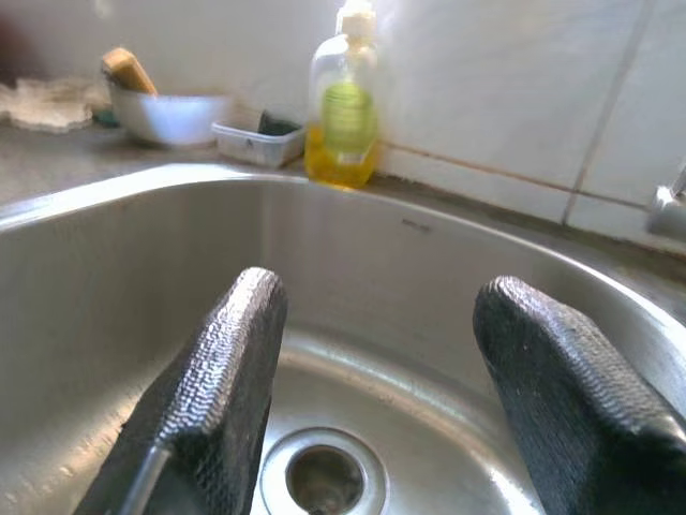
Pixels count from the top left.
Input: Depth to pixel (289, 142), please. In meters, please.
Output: About 0.427 m.
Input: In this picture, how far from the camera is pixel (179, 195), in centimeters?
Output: About 37.3 cm.
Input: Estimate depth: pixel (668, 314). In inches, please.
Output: About 10.9 in.
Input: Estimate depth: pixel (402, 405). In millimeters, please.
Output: About 427 mm.
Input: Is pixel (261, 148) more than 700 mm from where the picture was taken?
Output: No.
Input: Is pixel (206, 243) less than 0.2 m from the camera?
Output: No.
